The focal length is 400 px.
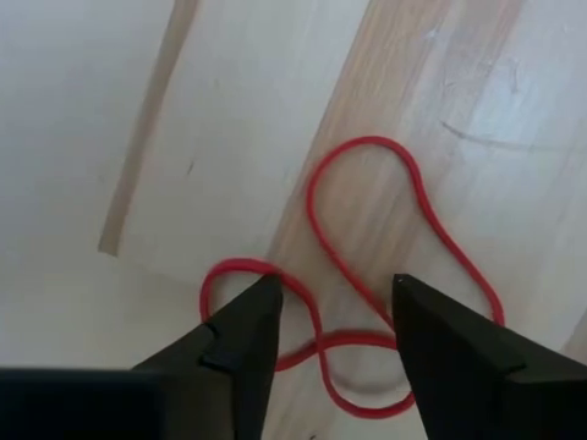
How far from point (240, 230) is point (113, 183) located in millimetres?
34

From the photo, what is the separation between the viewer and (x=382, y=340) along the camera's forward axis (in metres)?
0.11

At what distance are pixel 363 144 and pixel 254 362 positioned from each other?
0.06m

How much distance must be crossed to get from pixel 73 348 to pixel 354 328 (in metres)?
0.08

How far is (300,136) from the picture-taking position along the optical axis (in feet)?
0.32

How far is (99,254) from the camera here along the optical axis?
103mm

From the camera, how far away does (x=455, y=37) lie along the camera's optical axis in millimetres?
92

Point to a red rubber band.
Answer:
(377, 264)

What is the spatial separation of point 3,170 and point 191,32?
0.06 metres

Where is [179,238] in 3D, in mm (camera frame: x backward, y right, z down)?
(-102, -29, 5)

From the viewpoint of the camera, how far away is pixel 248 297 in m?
0.09

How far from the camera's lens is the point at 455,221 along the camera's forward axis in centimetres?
10.2

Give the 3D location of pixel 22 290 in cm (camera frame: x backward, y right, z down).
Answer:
(-10.5, -7.1, 1.9)

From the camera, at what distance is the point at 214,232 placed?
10.2 centimetres

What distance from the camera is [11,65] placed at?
93 mm
